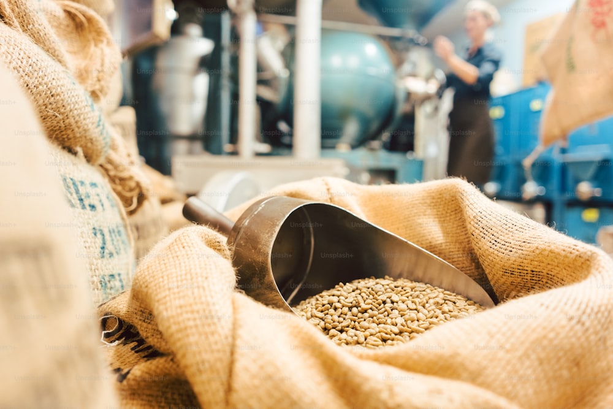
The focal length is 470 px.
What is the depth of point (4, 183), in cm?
49.2
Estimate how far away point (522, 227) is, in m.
0.774
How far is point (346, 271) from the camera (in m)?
0.892
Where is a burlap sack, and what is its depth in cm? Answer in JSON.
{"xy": [95, 224], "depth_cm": 82.8}
